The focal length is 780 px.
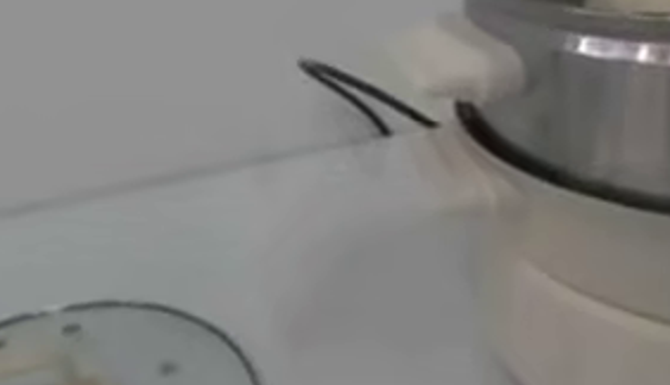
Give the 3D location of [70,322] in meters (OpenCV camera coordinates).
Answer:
(-0.186, 0.090, 0.527)

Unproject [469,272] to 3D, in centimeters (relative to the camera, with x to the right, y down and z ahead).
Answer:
(9.0, 5.5, 54.8)

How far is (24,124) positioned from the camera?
0.68 m

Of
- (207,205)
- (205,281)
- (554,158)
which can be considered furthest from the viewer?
(207,205)

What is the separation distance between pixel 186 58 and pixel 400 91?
0.20 metres

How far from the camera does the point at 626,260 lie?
0.34 m

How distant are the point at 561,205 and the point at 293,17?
399 millimetres

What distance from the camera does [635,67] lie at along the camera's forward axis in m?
0.29

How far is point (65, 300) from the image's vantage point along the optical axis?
564mm

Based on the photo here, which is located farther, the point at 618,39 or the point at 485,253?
the point at 485,253

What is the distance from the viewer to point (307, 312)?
524 millimetres

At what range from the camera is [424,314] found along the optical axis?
0.51 meters

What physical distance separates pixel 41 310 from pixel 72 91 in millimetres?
213

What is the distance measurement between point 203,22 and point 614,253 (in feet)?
1.44

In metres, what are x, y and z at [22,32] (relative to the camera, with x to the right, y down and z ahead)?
(-0.263, -0.135, 0.644)

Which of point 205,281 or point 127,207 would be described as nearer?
point 205,281

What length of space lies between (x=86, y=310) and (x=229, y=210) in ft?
0.54

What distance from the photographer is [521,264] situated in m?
0.39

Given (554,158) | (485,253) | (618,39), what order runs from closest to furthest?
(618,39) < (554,158) < (485,253)

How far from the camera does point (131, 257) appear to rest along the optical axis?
608 millimetres

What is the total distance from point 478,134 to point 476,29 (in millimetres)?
51

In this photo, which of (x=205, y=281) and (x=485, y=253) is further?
(x=205, y=281)

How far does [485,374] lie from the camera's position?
455 mm
